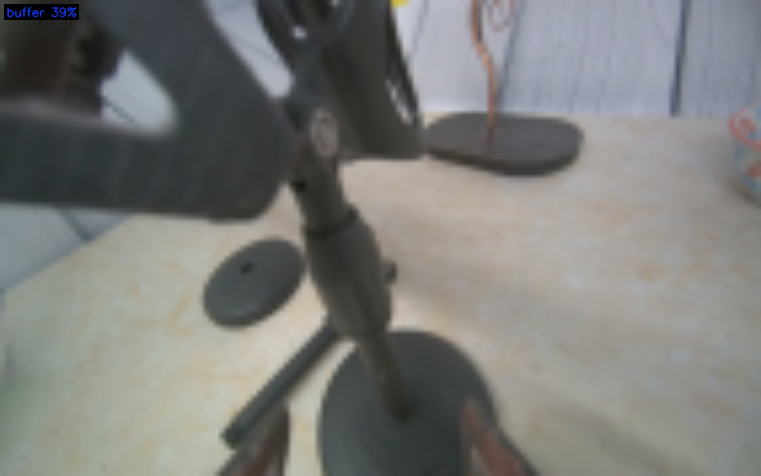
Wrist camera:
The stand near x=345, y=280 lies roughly 47 millimetres from the fingertips.
